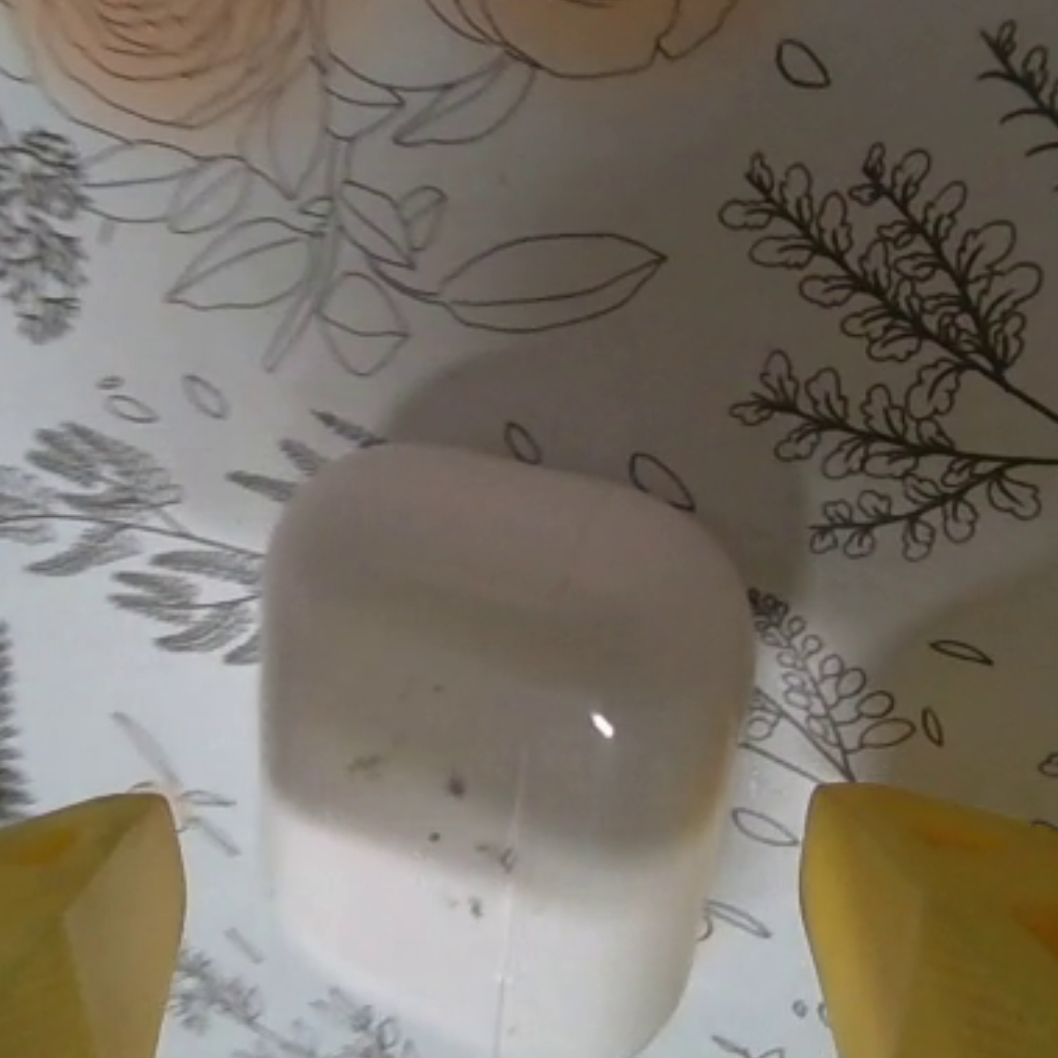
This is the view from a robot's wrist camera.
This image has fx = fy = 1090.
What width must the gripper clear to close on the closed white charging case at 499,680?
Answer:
4.2 centimetres
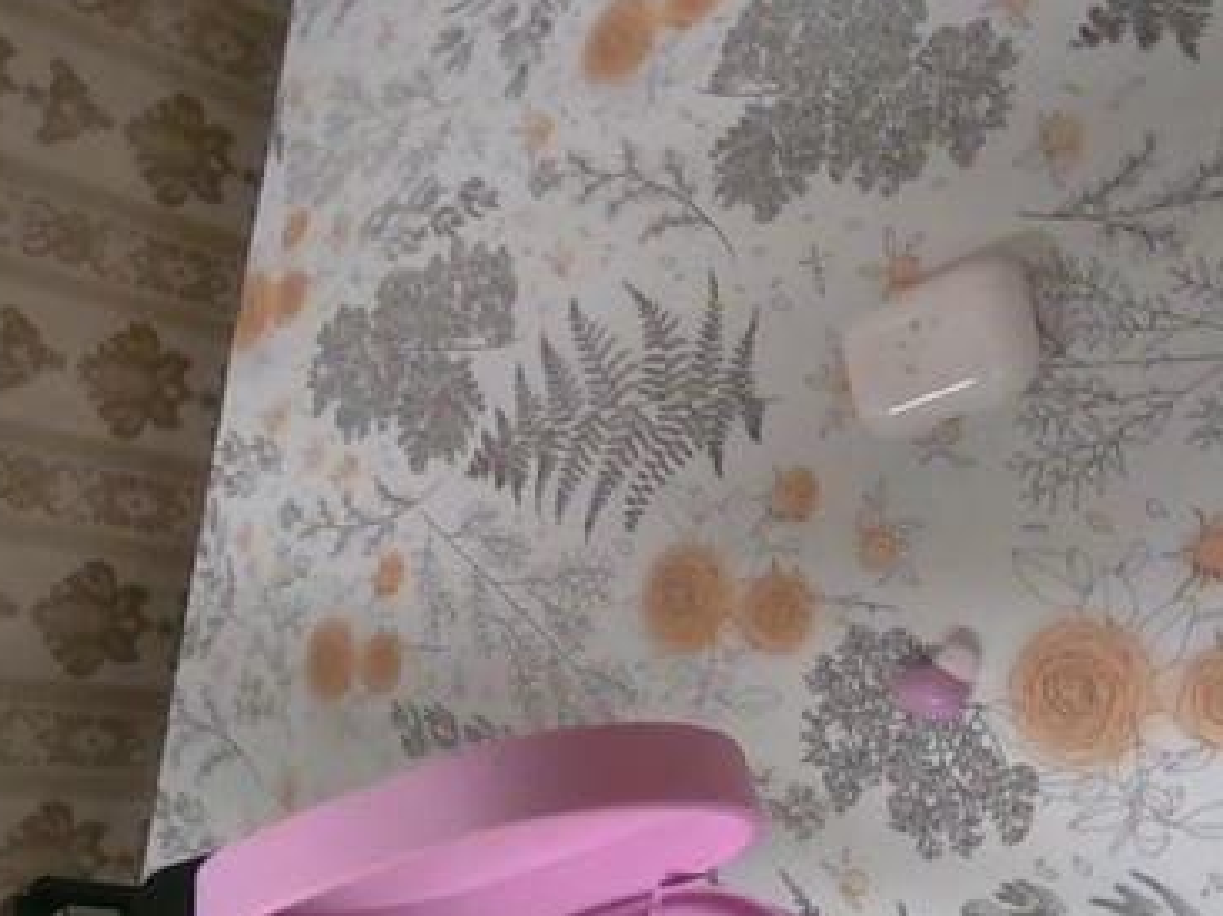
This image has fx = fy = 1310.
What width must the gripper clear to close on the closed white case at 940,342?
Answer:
5.8 centimetres
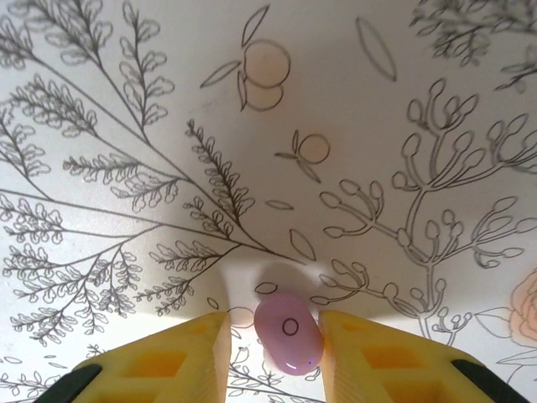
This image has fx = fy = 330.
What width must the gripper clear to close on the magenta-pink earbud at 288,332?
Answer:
1.7 centimetres
